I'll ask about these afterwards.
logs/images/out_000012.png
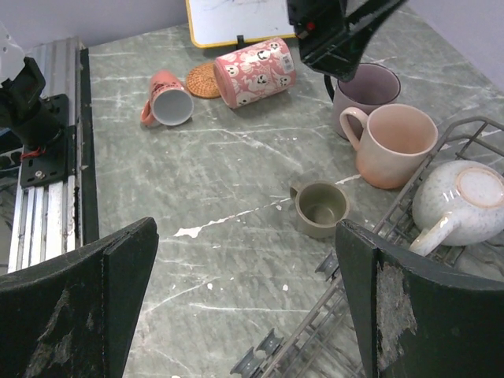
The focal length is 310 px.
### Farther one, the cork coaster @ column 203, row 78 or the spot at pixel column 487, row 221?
cork coaster @ column 203, row 78

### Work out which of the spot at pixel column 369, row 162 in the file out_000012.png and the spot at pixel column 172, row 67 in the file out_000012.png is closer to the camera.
spot at pixel column 369, row 162 in the file out_000012.png

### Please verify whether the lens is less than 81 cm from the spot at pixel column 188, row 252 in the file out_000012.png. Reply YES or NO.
YES.

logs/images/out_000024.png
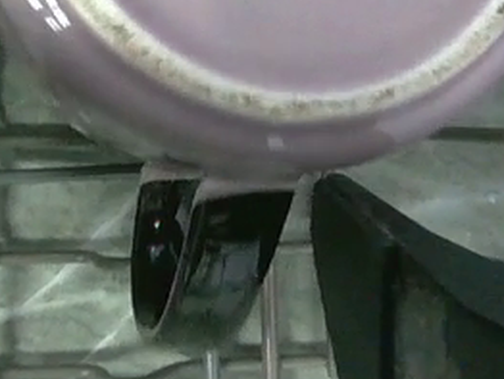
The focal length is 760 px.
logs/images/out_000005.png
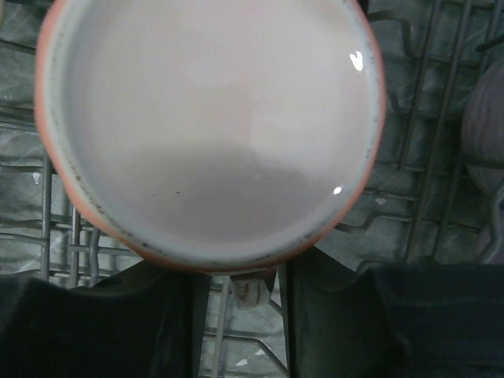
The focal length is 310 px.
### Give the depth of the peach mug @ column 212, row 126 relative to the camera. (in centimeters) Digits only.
6.8

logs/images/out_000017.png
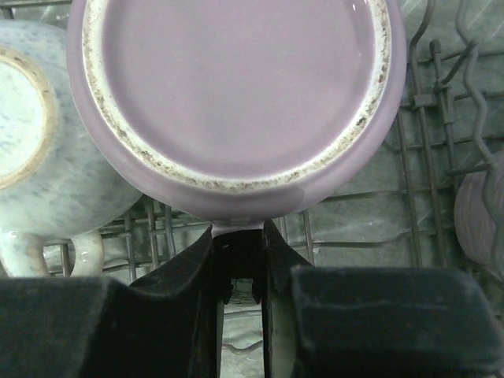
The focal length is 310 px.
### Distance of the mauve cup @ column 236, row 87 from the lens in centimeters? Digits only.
8.5

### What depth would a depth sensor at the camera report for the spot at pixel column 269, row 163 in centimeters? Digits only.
8.3

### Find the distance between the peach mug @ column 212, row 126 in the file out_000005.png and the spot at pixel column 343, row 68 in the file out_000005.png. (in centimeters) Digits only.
3.2

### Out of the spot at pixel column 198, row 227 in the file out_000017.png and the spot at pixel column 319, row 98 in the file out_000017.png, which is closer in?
spot at pixel column 319, row 98 in the file out_000017.png

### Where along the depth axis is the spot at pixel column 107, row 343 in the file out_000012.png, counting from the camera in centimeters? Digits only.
9.9

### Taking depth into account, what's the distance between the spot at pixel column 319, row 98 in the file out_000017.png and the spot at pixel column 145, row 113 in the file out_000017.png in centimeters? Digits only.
4.7

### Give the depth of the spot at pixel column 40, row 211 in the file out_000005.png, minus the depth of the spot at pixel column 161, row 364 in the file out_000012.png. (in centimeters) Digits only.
-17.9

